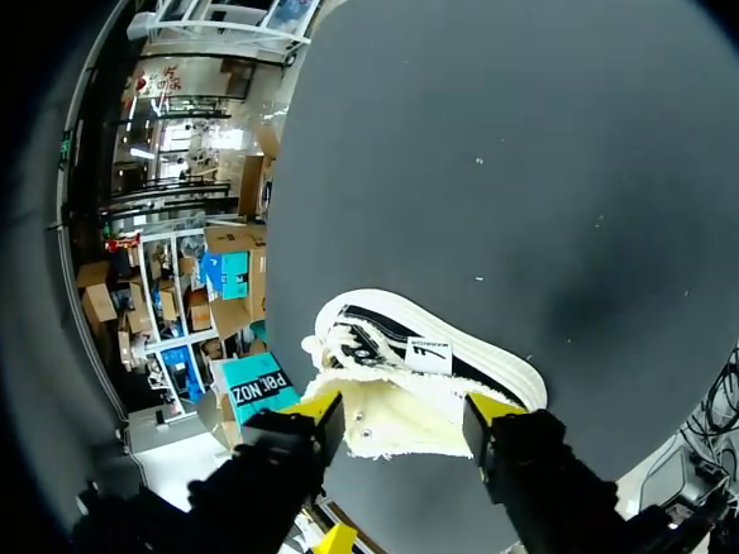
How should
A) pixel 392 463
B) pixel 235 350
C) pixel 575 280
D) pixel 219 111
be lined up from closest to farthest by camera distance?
pixel 575 280, pixel 392 463, pixel 235 350, pixel 219 111

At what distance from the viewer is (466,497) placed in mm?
225

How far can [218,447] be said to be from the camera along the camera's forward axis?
2537mm

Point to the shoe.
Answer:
(423,371)

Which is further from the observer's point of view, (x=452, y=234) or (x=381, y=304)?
(x=381, y=304)

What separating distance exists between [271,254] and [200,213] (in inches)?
94.22

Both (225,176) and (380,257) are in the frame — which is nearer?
(380,257)

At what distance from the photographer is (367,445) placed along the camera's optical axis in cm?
19.3

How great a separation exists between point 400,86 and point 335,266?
241 mm

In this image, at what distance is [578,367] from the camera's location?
0.458 ft

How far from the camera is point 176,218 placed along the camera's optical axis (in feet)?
7.101

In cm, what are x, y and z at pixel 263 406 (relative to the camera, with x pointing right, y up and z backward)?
(-23.6, -27.3, -49.4)

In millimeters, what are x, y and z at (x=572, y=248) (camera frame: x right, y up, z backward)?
(135, 22, -140)

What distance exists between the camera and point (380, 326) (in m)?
0.234

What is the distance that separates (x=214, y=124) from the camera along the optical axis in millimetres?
3509

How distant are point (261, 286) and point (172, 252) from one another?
129.2cm

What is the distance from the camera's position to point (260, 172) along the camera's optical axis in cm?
181.4

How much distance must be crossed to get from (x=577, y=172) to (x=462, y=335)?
0.531 ft
